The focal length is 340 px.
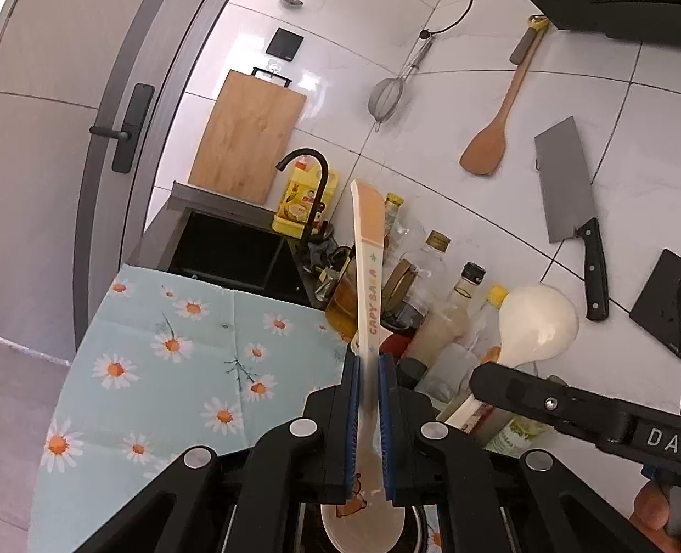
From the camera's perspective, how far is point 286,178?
1025 millimetres

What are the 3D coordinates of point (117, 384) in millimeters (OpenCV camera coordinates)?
(-266, 125, 322)

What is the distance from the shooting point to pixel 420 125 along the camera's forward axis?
771mm

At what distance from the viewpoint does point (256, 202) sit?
40.48 inches

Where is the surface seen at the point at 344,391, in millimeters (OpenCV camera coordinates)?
(1, 34, 97)

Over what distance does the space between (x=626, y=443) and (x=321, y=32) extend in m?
1.109

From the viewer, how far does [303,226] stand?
1.029 metres

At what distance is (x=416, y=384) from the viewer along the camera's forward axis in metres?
0.488

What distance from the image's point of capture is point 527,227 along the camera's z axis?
43.8cm

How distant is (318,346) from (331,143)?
0.702 m

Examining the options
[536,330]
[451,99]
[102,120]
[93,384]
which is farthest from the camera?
[102,120]

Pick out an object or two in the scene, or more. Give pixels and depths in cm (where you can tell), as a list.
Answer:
- dark round holder (315, 542)
- flat cream spoon (369, 297): 13.2 cm

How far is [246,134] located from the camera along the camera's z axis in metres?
0.918

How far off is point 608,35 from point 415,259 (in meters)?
0.508

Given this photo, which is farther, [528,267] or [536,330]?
[528,267]

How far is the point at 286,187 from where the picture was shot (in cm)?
101.4

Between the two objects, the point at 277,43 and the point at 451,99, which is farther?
the point at 277,43

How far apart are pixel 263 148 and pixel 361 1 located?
57.2 centimetres
